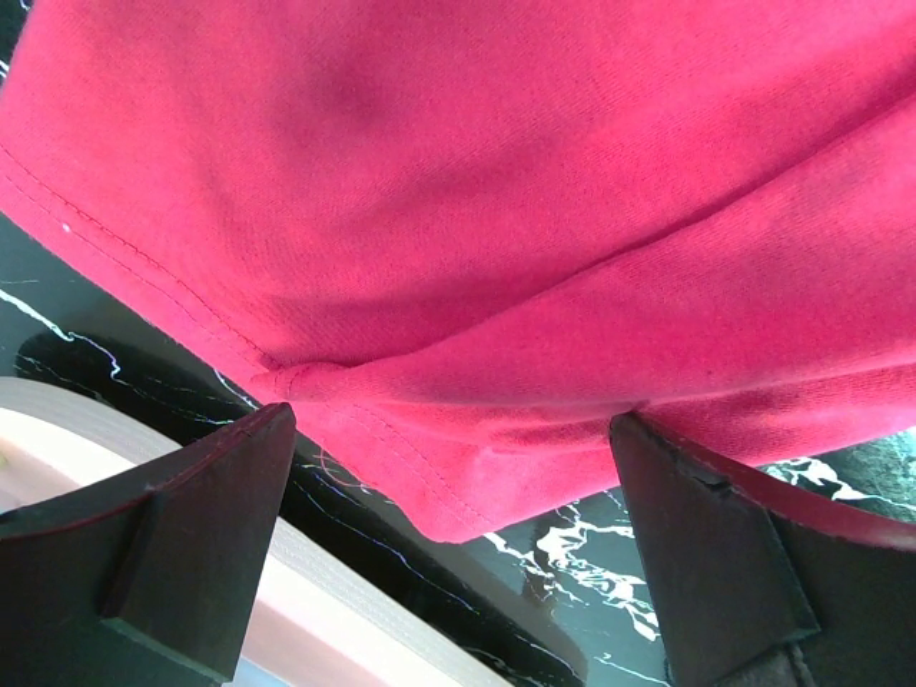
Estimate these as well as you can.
Prompt: What about the pinkish-red t-shirt at (473, 215), within 3 cm of the jaw tips? Yes or no?
Response: No

